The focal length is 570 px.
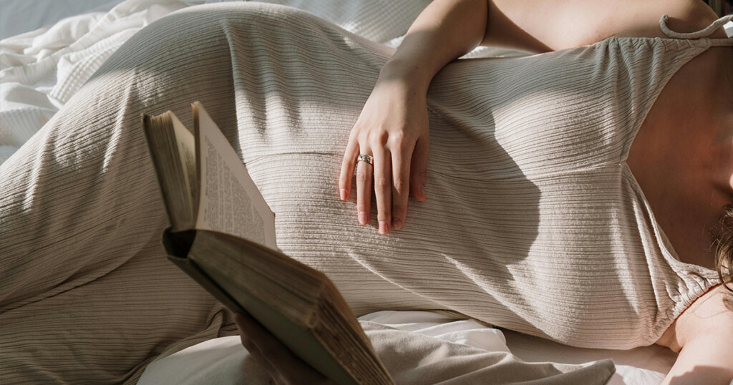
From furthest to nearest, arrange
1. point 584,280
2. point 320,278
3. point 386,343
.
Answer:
point 584,280
point 386,343
point 320,278

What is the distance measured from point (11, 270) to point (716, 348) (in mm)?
812

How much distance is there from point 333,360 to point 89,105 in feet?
1.75

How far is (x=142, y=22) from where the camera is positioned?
1359 millimetres

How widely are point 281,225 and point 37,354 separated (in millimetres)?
317

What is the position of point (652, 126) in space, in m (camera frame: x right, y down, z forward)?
(0.37, -0.09, 0.74)

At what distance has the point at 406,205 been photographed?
71 centimetres

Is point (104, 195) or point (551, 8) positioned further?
point (551, 8)

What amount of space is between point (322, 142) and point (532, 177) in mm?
273

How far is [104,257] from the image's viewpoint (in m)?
0.72

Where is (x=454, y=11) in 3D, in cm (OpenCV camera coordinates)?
(14, -29, 91)

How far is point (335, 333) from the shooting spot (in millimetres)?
344

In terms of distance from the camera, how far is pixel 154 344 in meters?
0.75

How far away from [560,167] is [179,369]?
505mm

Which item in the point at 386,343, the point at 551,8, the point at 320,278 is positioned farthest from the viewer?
the point at 551,8

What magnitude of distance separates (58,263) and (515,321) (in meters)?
0.60

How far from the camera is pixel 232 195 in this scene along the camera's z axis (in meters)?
0.42

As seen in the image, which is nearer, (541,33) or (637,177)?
(637,177)

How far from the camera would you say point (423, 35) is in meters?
0.87

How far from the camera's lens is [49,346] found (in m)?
0.67

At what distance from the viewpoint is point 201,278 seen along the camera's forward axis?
1.05 feet

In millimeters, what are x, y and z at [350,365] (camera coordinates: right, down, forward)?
(-10, 109, 357)

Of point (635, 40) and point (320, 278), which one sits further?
point (635, 40)
